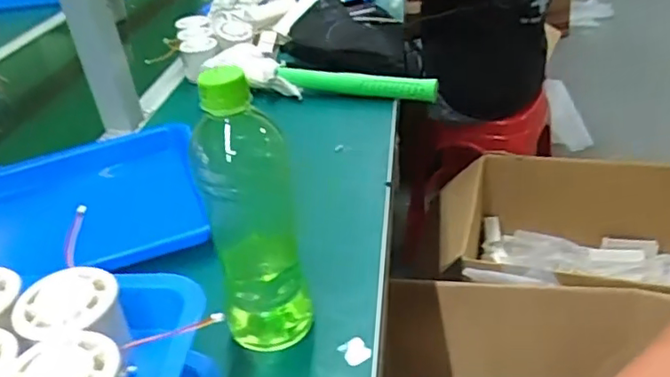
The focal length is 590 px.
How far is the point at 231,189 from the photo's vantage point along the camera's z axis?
37.6 centimetres

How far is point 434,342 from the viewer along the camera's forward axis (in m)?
0.933

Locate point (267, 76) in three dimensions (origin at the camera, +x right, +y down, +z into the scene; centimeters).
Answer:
(-9.4, -15.8, 83.1)

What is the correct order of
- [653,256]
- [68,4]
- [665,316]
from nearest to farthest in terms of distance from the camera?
1. [68,4]
2. [665,316]
3. [653,256]

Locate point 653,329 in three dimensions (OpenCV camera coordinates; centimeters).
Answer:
(47.3, 20.9, 87.9)

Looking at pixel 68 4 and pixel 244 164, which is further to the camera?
pixel 68 4

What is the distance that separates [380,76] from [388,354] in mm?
436

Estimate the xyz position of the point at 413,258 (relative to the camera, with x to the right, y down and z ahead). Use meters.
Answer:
(0.186, 0.165, 1.402)

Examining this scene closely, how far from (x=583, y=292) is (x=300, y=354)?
0.600 meters

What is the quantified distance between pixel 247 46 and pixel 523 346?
2.032 ft

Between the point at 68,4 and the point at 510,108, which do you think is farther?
the point at 510,108

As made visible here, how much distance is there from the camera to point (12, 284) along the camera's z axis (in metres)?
0.368

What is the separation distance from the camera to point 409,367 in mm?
947

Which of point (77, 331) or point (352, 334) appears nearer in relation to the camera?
point (77, 331)

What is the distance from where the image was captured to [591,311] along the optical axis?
88.9 centimetres

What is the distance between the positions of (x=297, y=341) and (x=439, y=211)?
3.146 feet

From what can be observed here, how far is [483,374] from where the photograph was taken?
3.079 ft

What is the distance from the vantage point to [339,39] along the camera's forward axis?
910 millimetres

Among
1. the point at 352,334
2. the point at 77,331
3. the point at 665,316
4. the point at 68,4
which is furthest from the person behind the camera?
the point at 665,316

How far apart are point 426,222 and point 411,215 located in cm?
4.0

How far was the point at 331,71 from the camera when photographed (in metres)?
0.849

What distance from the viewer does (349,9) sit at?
996 mm

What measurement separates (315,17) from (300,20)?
1.20 inches
